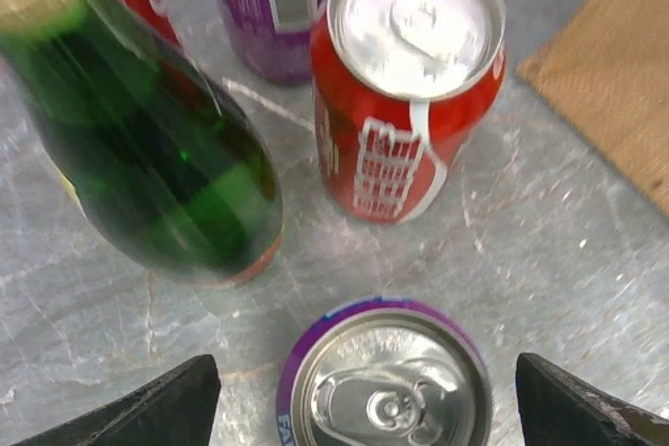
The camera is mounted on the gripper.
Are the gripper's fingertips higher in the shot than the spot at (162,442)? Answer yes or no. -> Yes.
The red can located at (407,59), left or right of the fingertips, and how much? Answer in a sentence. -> To be in line with the red can located at (407,59), the fingertips should slide 1.3 cm to the right.
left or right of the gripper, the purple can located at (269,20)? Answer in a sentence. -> With the gripper as reference, the purple can located at (269,20) sits to the left.
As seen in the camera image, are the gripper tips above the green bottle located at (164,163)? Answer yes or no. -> No.
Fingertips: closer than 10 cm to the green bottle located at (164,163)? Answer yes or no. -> yes
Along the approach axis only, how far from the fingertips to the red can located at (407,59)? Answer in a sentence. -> Moving straight along its axis, the tool tip reaches the level of the red can located at (407,59) after 7.1 cm.
